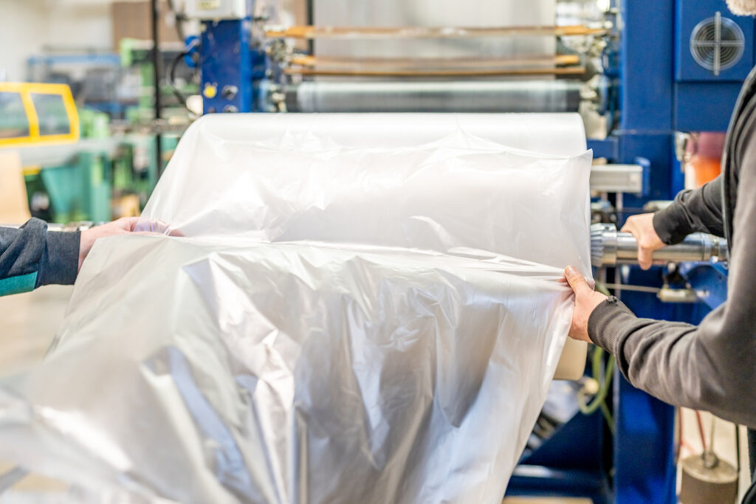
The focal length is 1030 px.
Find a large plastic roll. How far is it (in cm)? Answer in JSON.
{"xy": [407, 128], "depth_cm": 207.9}
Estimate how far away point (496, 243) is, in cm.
186.1
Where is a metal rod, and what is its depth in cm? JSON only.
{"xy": [426, 31], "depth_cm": 264.7}
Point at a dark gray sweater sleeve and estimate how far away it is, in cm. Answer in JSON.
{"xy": [692, 214], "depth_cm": 204.8}
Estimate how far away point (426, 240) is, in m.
1.867
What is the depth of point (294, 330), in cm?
163.8
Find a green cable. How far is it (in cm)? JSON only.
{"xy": [602, 388], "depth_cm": 284.9}
